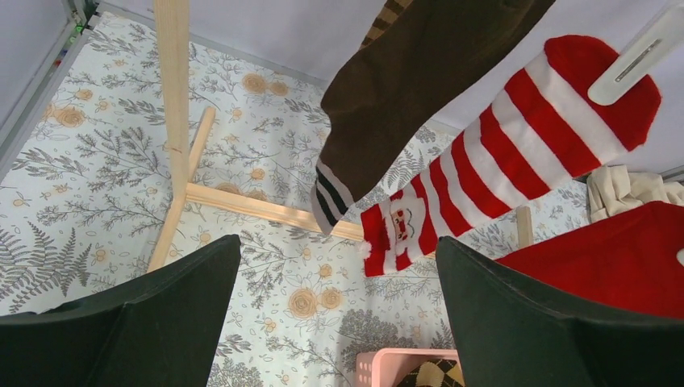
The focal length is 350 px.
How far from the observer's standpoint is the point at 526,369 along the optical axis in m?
0.077

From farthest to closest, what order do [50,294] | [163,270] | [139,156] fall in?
[139,156]
[50,294]
[163,270]

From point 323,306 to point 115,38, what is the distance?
497 millimetres

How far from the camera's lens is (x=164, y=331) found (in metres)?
0.086

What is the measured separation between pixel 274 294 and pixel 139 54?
407mm

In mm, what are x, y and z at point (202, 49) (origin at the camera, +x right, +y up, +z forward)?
(-228, 238, 554)

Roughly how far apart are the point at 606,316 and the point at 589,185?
2.932 ft

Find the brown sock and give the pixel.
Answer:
(403, 97)

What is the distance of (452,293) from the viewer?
127mm

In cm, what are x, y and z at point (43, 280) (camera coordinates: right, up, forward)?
(-33.1, -9.2, 37.9)

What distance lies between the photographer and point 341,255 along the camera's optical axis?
20.35 inches

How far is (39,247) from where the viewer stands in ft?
1.271

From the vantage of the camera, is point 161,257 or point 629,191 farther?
point 629,191

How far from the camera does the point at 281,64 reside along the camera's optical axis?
0.600m

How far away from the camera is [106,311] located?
67 millimetres

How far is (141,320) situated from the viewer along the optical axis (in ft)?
0.251

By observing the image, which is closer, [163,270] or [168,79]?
[163,270]

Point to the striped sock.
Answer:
[499,153]

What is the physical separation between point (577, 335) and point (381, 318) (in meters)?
0.470
